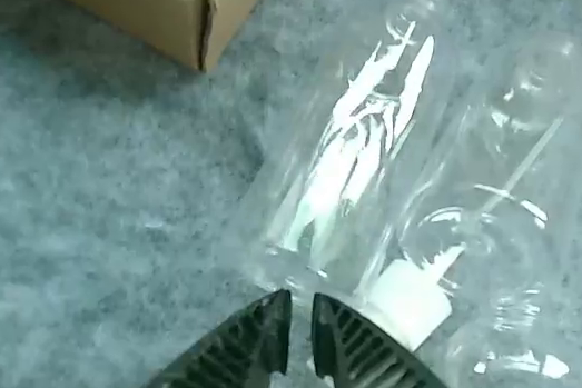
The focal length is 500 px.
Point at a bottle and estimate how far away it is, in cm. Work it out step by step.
Position in the image: (318, 207)
Edge pixels: (296, 107), (419, 170)
Span in pixels = √((419 - 296)² + (170 - 107)²) = 138 px
True span ≈ 4.6 cm
Distance from the camera = focal length × true span / span in pixels = 500 × 4.6 / 138 = 16.7 cm
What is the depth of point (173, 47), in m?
0.151
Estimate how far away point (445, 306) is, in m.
0.143
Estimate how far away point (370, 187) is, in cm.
16.0
